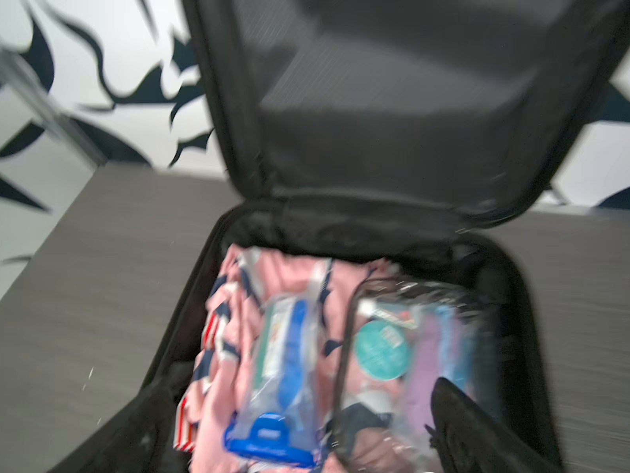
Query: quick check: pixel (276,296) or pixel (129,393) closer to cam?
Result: Pixel (276,296)
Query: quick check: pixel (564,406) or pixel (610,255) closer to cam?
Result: Pixel (564,406)
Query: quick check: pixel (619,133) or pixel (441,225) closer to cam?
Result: Pixel (441,225)
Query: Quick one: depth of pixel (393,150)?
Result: 11.9 inches
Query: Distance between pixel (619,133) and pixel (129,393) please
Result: 30.1 inches
